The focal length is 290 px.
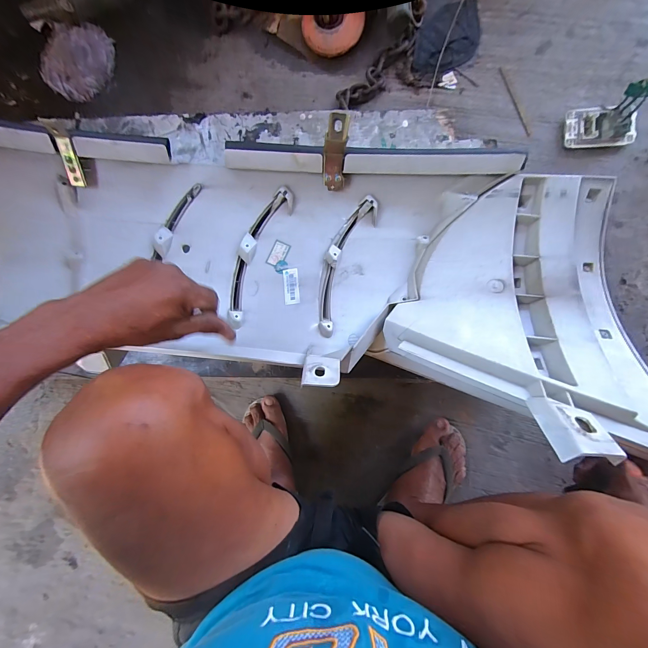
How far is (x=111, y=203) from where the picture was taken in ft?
1.391

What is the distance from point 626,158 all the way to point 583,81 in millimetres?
152

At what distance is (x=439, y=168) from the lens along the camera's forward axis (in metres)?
0.393

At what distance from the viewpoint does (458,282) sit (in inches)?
15.77

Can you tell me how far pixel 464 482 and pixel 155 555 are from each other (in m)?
0.519

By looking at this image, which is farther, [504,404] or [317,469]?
[317,469]

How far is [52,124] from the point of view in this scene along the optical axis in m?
0.359

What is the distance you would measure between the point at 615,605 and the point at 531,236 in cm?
39.2

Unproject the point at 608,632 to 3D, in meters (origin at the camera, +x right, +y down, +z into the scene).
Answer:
(0.156, 0.168, 0.157)

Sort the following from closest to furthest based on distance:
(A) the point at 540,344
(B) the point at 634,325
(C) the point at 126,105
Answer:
(A) the point at 540,344 → (B) the point at 634,325 → (C) the point at 126,105

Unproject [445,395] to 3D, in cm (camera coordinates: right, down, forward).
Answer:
(23.0, 13.5, 54.3)

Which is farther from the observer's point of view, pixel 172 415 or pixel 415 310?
pixel 415 310

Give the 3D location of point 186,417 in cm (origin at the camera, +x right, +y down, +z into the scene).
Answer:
(-10.5, 7.2, 22.1)

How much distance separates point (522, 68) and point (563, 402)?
57.9 centimetres

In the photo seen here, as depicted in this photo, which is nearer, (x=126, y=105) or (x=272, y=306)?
(x=272, y=306)

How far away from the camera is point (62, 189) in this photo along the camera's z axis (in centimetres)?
41.5

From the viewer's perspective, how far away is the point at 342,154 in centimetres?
38.5

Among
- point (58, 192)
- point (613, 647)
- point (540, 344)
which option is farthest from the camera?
point (58, 192)

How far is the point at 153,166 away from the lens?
16.08 inches

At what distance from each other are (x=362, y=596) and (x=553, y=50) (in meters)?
0.837

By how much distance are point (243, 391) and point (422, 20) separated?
759 millimetres

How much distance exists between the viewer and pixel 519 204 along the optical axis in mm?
408

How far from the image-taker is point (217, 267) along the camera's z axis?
0.429m
